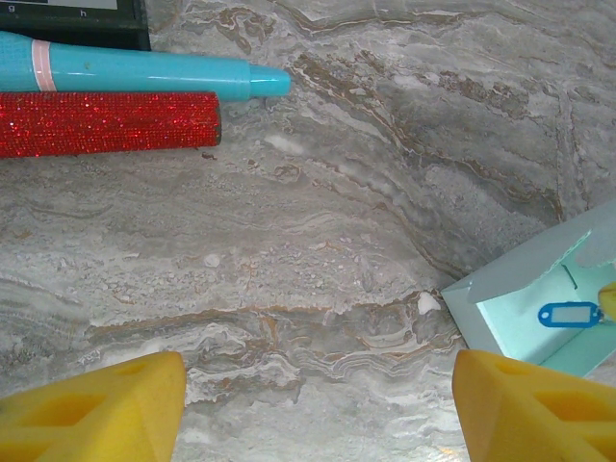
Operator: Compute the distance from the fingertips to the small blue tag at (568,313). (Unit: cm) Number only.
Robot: 33.8
